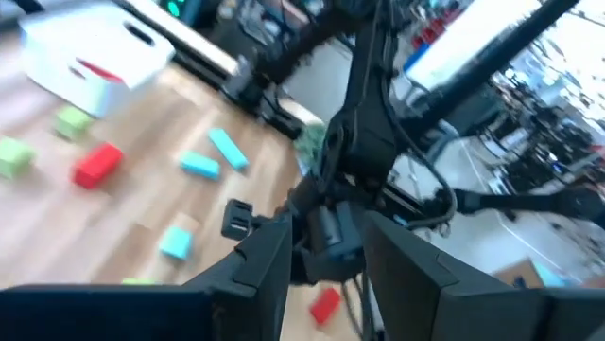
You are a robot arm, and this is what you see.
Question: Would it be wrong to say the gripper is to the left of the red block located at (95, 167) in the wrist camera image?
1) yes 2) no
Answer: 1

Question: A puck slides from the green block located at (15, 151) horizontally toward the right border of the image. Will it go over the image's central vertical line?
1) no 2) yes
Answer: 2

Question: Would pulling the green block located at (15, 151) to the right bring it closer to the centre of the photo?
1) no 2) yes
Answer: 2

